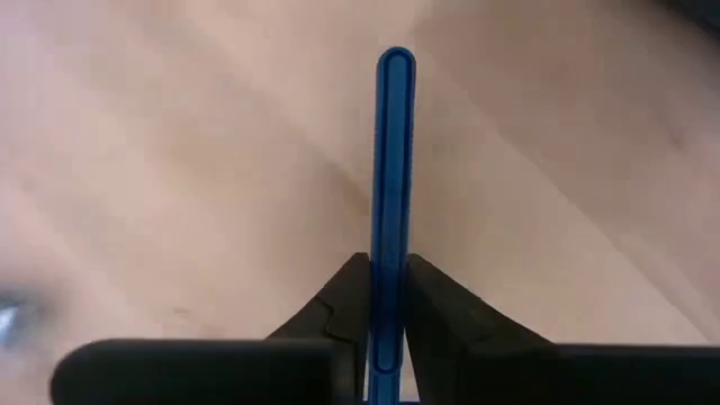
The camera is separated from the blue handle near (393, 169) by 92 mm.
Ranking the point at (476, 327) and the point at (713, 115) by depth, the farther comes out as the point at (713, 115).
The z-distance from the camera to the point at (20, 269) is 144 mm.
